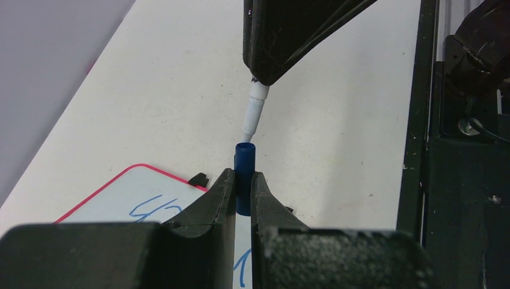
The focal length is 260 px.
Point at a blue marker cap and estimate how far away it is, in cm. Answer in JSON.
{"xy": [245, 147], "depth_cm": 13.9}
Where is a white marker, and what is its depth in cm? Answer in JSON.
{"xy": [259, 90], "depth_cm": 12.7}
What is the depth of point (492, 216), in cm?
33.0
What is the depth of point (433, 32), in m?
0.47
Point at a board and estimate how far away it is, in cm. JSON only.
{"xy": [145, 195], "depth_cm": 39.4}
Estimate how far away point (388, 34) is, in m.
0.48
